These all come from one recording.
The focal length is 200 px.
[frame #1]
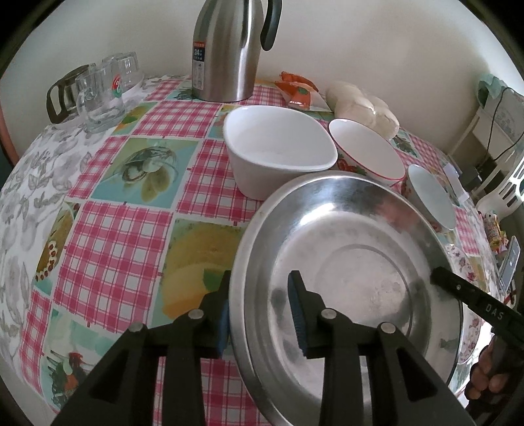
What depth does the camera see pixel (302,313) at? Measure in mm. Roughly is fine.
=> about 82 mm
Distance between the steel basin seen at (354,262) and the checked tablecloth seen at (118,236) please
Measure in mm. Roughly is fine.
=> about 222 mm
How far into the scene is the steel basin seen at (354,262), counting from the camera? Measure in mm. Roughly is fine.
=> about 160 mm
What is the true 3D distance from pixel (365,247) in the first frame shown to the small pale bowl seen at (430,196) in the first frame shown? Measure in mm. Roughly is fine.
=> about 195 mm
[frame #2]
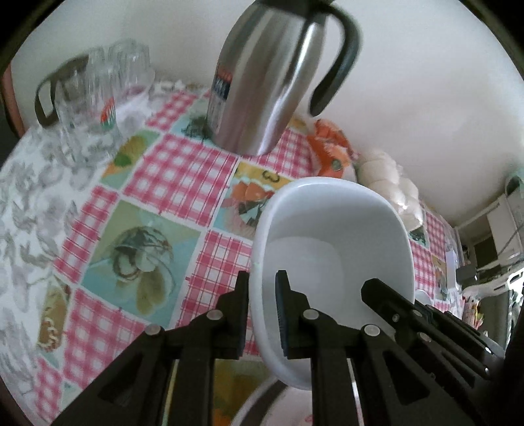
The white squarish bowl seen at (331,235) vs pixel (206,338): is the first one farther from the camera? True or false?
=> true
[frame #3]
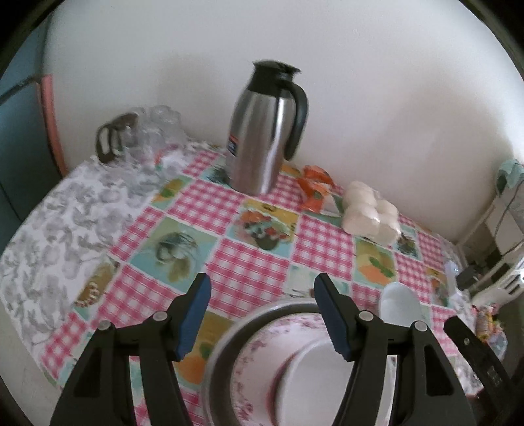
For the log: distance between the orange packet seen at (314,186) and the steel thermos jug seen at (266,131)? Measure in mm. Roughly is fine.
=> about 163 mm
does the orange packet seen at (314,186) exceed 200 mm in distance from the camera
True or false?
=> true
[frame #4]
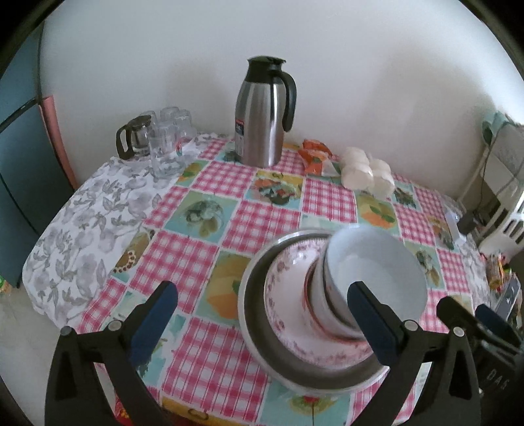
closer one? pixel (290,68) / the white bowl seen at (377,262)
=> the white bowl seen at (377,262)
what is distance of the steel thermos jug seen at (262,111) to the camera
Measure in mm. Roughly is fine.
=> about 397 mm
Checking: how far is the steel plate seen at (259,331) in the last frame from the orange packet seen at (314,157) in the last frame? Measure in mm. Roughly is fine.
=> about 416 mm
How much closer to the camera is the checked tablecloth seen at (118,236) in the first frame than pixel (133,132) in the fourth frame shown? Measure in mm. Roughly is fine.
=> 295 mm
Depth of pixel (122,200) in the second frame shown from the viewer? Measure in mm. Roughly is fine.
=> about 202 mm
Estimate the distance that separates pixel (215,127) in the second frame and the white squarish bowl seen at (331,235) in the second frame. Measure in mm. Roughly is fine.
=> about 221 mm
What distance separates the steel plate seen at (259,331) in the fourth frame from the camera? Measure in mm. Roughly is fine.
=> about 197 mm
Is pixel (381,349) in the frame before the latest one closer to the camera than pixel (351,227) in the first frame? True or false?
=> true
